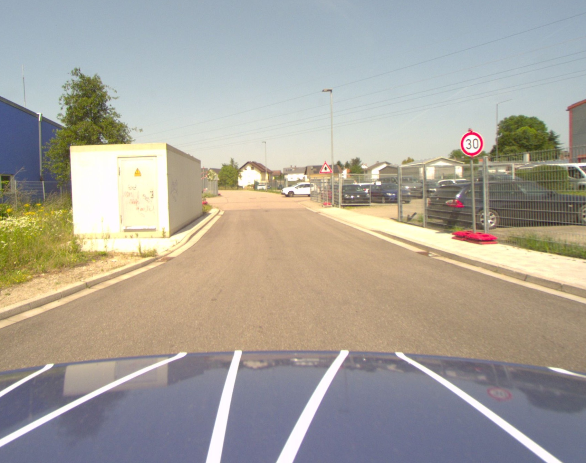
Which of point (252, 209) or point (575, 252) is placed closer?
point (575, 252)

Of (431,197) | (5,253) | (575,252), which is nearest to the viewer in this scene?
(5,253)

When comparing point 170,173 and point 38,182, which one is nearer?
point 170,173

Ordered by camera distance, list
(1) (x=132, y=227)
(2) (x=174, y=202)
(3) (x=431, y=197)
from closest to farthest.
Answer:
(1) (x=132, y=227) < (2) (x=174, y=202) < (3) (x=431, y=197)

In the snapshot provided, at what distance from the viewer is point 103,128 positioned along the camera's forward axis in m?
19.2

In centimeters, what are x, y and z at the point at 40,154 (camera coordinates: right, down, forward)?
(-1798, -538, 1922)

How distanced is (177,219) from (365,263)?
6.30 metres

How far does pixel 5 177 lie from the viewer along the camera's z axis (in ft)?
54.2

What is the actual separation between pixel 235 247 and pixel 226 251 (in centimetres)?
48

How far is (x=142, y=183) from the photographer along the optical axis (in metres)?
8.74

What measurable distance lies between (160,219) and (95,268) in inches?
118

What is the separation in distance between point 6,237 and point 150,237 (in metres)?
3.78

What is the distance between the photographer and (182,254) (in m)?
8.20

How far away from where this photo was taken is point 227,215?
18106 millimetres

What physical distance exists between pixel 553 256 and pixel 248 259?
619 centimetres

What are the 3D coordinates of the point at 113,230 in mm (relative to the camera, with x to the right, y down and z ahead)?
(-5463, -3, 8840)

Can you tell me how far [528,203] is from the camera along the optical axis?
7.52 metres

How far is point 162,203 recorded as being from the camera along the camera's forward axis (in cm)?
893

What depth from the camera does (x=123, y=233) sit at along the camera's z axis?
881cm

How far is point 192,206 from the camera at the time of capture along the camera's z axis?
13146mm

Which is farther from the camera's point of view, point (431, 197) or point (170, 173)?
point (431, 197)

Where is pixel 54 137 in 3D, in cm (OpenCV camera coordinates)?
(-1825, -704, 2068)

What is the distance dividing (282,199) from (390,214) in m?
15.3
